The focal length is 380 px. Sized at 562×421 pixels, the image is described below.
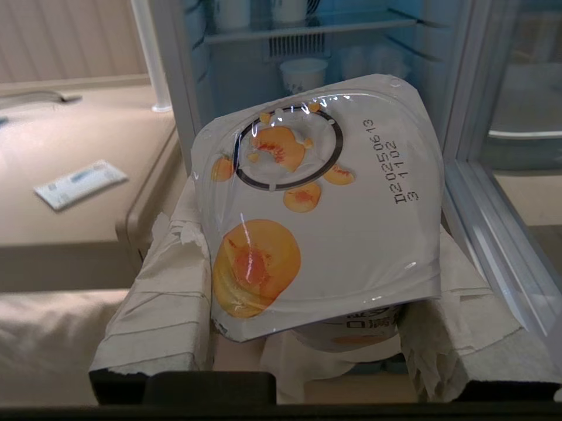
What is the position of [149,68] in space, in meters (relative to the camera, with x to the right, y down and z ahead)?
(-0.291, -0.315, 0.827)

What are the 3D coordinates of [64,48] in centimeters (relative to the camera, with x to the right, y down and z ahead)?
(-58.9, -44.1, 100.6)

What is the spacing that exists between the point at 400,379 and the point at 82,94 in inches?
42.47

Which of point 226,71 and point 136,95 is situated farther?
point 136,95

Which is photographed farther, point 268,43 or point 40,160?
point 40,160

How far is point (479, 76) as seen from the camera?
16.31 inches

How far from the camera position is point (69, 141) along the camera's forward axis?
0.76m

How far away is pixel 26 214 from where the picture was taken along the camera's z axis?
54.9 centimetres

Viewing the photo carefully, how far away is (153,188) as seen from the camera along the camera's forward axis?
55.1 cm

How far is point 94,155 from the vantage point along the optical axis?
0.70 meters

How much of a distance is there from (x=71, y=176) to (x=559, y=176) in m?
0.77

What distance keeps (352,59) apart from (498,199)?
0.846 feet

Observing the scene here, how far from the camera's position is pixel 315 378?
32.44 inches

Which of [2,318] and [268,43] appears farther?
[2,318]

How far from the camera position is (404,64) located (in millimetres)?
492

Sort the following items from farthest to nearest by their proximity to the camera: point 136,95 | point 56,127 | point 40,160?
point 136,95, point 56,127, point 40,160

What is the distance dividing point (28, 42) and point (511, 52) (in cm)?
113.2

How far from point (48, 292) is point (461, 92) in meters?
0.62

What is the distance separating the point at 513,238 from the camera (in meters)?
0.36

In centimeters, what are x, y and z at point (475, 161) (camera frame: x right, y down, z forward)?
(23.5, -6.0, 46.8)

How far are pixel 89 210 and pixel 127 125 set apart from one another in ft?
1.07

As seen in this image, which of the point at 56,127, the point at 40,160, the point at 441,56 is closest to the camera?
the point at 441,56

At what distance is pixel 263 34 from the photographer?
20.08 inches
